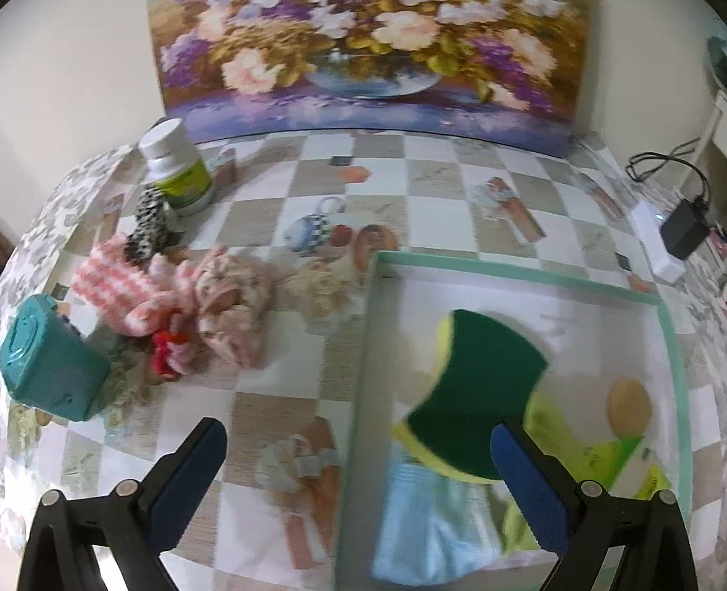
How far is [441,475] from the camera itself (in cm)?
15.4

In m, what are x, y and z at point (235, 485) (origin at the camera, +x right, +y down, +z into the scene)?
(-0.085, 0.123, 0.170)

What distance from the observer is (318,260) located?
264 millimetres

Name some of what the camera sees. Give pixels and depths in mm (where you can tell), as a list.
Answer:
- pink floral scrunchie [234, 304]: 221 mm
- flower painting [366, 40]
- pink-and-white striped cloth [115, 286]: 234 mm
- green-rimmed tray [360, 418]: 191 mm
- teal box [53, 369]
- white-capped bottle [177, 170]: 257 mm

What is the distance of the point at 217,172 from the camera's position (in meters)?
0.348

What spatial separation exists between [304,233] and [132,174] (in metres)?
0.331

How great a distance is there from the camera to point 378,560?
5.18 inches

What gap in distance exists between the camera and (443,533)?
0.136 metres

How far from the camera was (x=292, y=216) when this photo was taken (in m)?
0.295

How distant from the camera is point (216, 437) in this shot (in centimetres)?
8.8

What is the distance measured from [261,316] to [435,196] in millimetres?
201

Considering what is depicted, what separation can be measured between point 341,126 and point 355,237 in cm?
20.7

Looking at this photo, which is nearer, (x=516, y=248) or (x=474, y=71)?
(x=516, y=248)

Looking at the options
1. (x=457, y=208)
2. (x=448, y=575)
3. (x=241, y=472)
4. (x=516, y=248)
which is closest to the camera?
(x=448, y=575)

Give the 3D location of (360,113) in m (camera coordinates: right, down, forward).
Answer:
(-0.003, -0.240, 0.369)

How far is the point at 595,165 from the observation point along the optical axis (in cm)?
36.8

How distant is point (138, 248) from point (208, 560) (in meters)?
0.282

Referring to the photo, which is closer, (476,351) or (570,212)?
(476,351)
